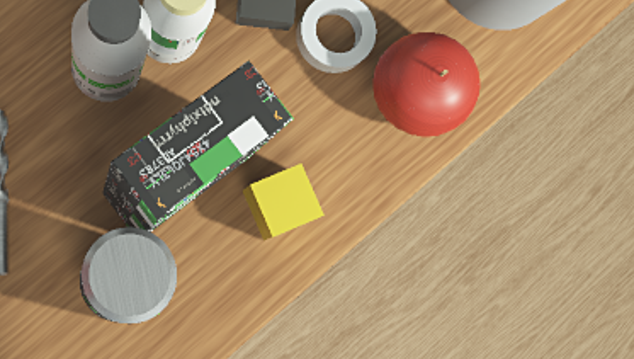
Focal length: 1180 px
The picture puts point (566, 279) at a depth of sixty-eight inches.
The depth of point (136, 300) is twenty-five inches.
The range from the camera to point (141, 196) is twenty-four inches.
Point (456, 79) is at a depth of thirty inches.
